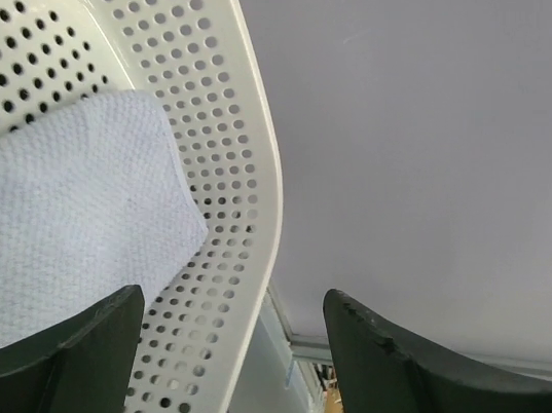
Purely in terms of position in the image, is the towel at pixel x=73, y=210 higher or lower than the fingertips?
Higher.
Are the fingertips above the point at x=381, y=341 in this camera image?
Yes.
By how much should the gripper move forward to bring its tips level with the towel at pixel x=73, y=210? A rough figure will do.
Approximately 8 centimeters.
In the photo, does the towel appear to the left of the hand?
yes
